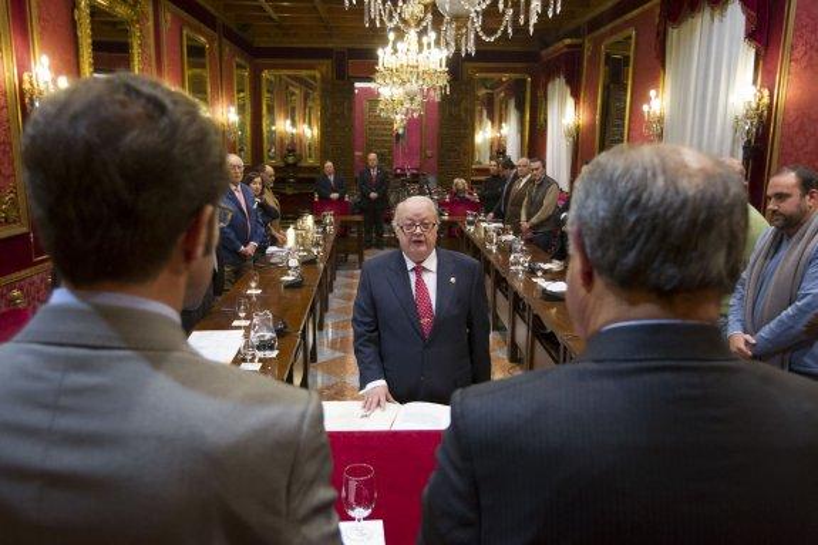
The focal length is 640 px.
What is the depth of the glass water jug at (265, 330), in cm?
286.1
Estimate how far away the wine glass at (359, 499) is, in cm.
147.6
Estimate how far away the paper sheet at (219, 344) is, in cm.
294.1
